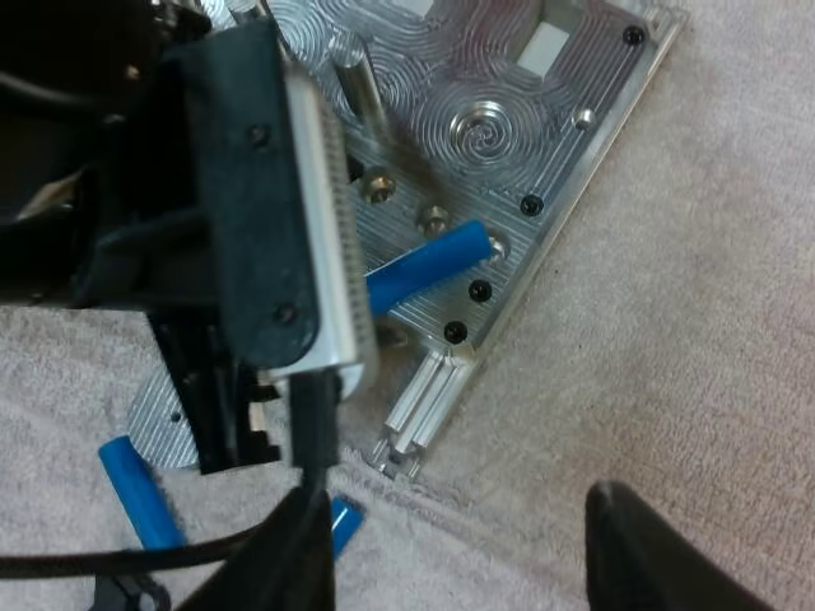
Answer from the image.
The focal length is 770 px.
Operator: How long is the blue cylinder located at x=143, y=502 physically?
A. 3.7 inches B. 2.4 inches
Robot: B
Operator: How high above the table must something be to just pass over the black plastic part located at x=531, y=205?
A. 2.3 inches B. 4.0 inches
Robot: A
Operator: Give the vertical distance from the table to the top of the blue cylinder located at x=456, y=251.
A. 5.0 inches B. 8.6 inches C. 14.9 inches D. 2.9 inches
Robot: D
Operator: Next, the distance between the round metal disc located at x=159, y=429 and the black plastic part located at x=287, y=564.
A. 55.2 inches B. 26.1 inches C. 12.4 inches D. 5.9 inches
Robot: C
